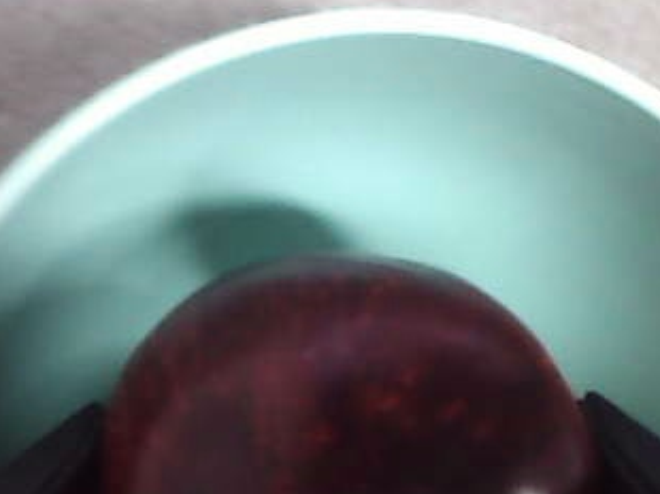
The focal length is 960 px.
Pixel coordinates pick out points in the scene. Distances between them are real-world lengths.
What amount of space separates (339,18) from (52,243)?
4.8 centimetres

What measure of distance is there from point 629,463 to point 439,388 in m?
0.021

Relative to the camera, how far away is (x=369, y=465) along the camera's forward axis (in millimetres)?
101

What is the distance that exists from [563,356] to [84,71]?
0.097 meters

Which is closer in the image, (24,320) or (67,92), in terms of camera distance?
(24,320)

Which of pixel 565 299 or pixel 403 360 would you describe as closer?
pixel 403 360

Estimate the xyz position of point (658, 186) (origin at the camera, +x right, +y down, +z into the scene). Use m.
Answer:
(0.046, -0.008, 0.133)

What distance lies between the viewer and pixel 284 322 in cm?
10.9

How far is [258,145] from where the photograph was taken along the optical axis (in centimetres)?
14.6

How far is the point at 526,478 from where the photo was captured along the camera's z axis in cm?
10.4

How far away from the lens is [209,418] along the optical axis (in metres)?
0.106

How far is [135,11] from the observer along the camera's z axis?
6.82 inches

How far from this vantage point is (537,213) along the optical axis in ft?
0.502

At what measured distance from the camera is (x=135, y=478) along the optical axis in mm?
108

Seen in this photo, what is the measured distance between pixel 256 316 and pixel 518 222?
2.40 inches

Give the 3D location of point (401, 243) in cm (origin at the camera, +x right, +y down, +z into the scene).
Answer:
(1.2, -0.1, 16.6)

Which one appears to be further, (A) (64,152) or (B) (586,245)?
(B) (586,245)

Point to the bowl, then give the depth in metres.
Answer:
(354, 130), 0.147 metres
